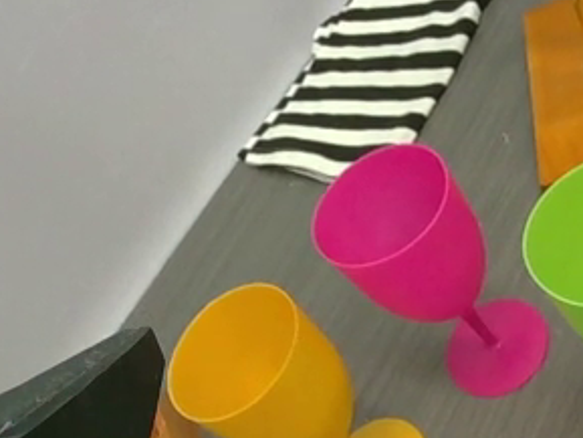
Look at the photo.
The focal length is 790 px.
- the surface at (551, 261) camera range (inches): 14.1
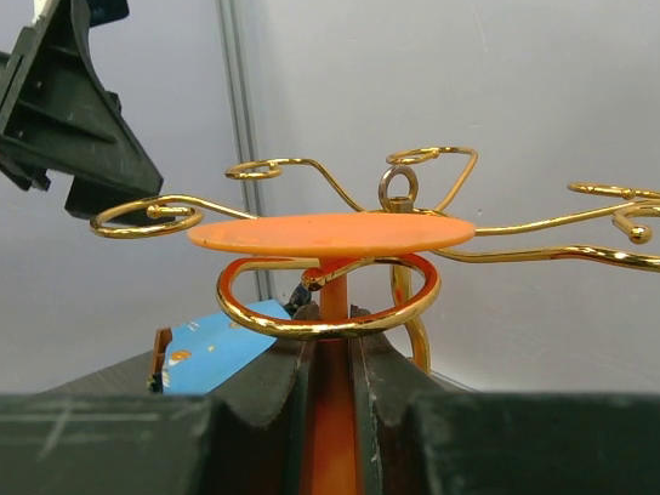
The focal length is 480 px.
- the surface at (154, 409) camera range (inches): 1.3
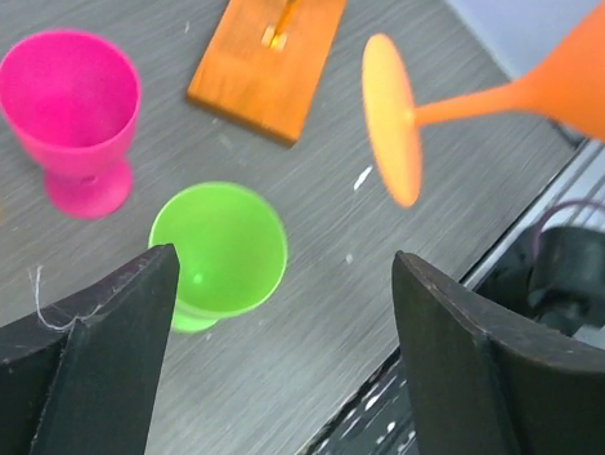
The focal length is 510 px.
- the surface at (563, 311) camera range (inches): 17.0
